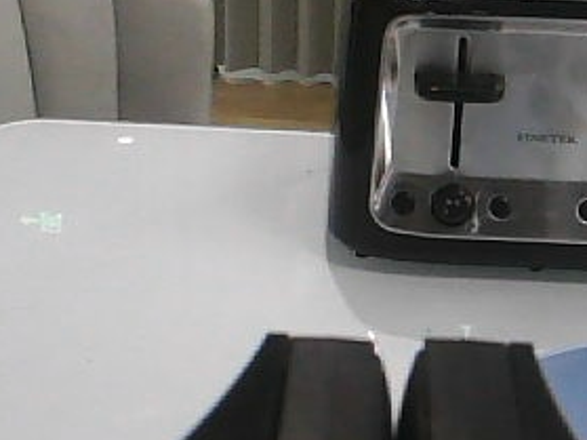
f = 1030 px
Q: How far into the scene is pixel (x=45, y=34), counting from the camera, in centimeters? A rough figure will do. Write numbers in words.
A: One hundred fifty-nine centimetres.
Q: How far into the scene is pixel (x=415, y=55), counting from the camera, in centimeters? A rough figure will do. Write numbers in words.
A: Sixty centimetres.
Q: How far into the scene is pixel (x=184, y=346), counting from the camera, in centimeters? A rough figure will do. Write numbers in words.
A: Fifty-six centimetres.
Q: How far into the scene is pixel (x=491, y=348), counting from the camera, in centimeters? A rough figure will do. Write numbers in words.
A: Eleven centimetres.
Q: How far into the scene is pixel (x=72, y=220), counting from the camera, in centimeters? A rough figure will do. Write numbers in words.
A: Seventy-two centimetres.
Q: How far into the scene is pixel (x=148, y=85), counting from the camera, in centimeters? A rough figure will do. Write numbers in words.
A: One hundred sixty-four centimetres.
